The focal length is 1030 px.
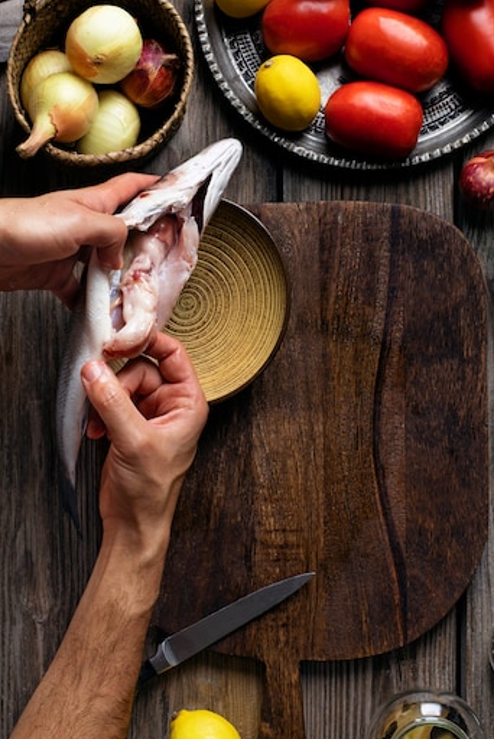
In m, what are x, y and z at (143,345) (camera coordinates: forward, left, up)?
(1.12, 0.11, 0.03)

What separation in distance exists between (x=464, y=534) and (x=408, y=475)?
0.10 meters

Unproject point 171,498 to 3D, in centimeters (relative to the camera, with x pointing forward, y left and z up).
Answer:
(110, 8, -14)

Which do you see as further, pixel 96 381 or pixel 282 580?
pixel 282 580

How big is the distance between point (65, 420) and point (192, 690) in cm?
41

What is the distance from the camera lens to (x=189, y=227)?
114 centimetres

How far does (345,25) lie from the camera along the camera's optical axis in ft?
4.17

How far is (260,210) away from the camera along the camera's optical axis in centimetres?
127

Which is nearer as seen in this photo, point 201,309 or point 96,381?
point 96,381

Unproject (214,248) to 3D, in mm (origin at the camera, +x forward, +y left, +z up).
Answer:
(1263, 40, 148)

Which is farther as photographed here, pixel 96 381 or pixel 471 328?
pixel 471 328

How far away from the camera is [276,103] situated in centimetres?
124

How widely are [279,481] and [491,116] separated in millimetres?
530

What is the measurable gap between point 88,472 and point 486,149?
0.65 metres

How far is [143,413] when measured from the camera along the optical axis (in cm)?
118

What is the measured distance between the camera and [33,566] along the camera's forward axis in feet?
4.36

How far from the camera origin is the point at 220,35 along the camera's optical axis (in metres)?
1.31

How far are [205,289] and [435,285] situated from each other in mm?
285

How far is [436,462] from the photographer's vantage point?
1.29 meters

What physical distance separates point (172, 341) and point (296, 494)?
266 mm

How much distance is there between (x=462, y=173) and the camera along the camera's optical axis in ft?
4.21
